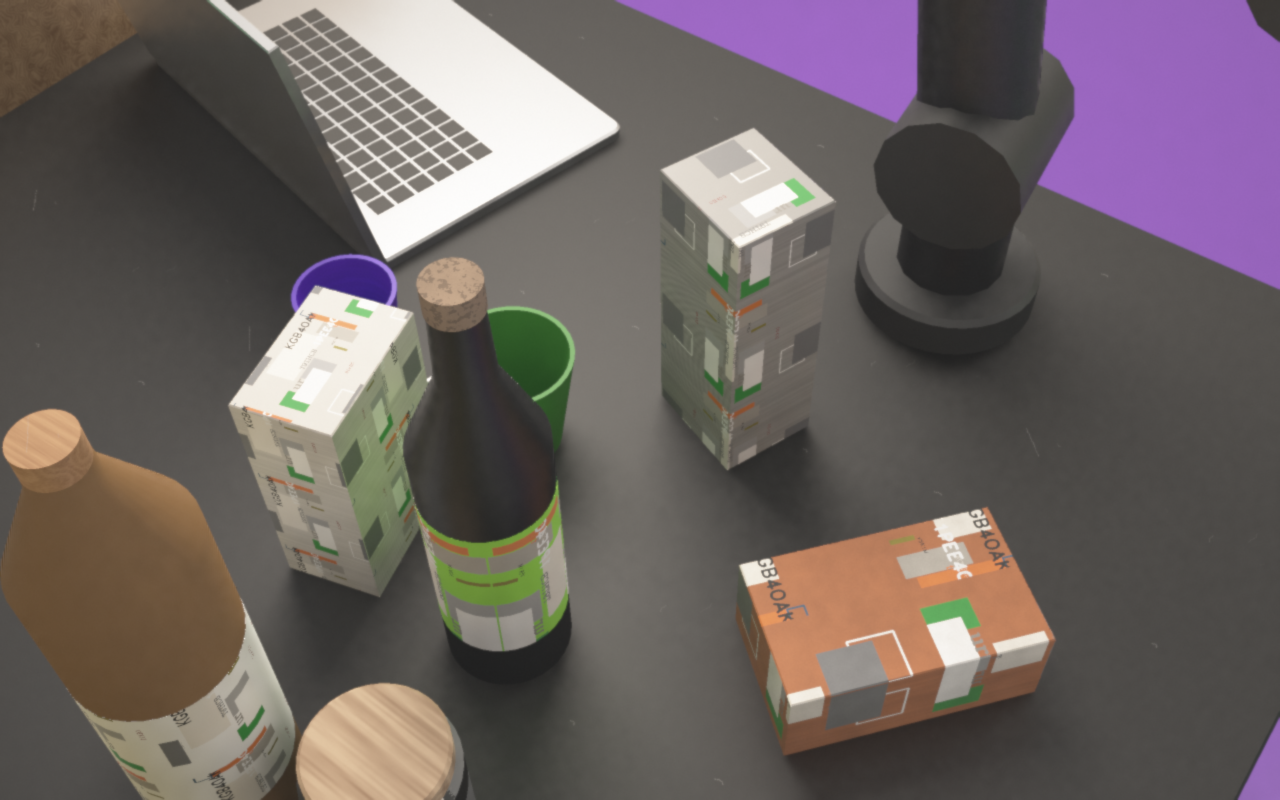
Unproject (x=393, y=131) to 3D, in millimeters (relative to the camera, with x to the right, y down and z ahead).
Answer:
(-201, -219, 1135)

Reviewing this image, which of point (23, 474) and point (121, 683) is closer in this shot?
point (23, 474)

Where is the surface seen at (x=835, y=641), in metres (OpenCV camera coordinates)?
(0.108, 0.134, 0.772)

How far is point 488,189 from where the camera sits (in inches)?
42.85

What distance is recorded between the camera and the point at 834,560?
0.806m

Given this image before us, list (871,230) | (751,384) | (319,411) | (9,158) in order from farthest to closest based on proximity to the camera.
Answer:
(9,158) > (871,230) > (751,384) > (319,411)

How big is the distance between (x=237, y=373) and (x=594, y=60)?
43.2cm

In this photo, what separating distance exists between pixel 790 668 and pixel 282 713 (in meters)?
0.273

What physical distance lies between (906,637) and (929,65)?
13.72 inches

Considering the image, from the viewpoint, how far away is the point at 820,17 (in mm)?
2712

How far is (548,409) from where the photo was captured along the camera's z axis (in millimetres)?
879

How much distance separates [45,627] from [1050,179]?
82.98 inches

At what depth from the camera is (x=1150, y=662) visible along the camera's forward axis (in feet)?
2.719

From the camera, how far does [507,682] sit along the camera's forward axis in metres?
0.824

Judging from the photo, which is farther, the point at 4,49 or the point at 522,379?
the point at 4,49

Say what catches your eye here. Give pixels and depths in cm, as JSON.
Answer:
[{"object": "box", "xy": [337, 436], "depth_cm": 74.8}]

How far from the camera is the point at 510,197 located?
1093 mm

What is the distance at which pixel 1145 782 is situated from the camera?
0.781 m
